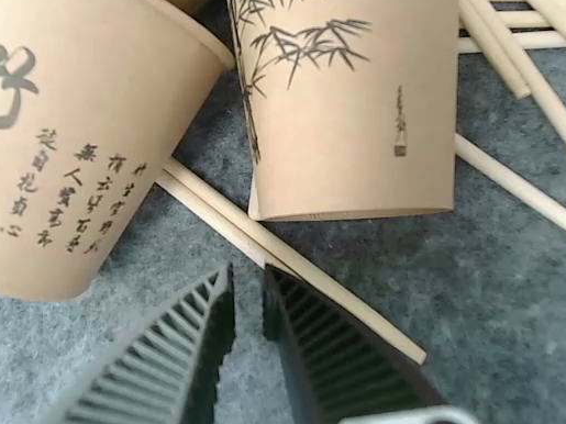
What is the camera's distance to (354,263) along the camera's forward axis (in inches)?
6.41

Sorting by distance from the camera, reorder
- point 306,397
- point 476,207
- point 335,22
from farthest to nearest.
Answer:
point 476,207 → point 335,22 → point 306,397

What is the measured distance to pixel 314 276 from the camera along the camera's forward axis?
160 mm

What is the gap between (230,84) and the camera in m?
0.186

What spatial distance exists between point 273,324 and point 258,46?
7.0 cm

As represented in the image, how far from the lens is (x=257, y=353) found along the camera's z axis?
15.9 centimetres

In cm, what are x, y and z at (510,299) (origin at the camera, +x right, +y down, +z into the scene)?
(6.9, 2.6, 15.3)

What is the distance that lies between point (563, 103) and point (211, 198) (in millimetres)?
122

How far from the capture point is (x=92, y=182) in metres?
0.132

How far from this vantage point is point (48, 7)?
0.116 m

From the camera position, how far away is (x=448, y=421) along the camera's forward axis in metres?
0.076

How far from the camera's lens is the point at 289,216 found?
13.6cm

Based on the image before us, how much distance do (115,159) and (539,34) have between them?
0.473 ft

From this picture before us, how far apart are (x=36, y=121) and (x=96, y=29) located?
27mm

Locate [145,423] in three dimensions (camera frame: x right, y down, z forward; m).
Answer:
(-0.022, 0.034, 0.080)

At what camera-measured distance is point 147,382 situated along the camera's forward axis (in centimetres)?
8.9

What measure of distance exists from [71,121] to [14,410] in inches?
4.15

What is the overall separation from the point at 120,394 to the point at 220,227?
0.087 m

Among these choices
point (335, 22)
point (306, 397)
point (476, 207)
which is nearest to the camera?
point (306, 397)

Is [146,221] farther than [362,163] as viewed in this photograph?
Yes

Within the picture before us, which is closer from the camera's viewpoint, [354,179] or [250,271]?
[354,179]

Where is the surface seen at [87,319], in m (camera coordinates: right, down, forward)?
(-0.067, 0.037, 0.171)

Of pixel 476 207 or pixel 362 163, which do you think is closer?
pixel 362 163
